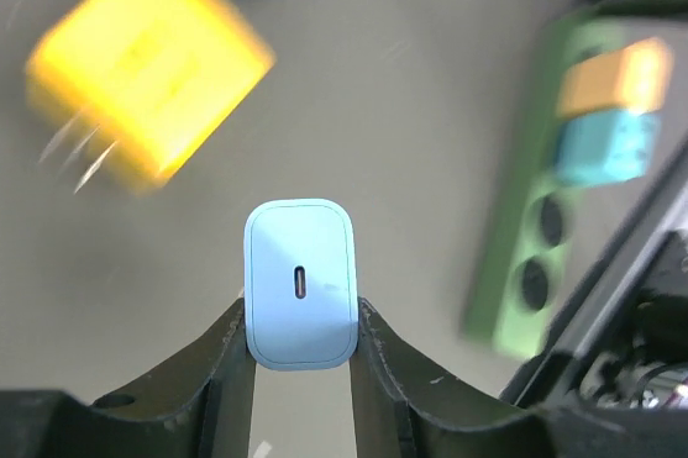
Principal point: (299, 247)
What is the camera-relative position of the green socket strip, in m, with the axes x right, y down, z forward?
(0.144, 0.013, 0.310)
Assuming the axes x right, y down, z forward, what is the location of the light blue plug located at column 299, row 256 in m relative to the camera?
(0.000, 0.002, 0.127)
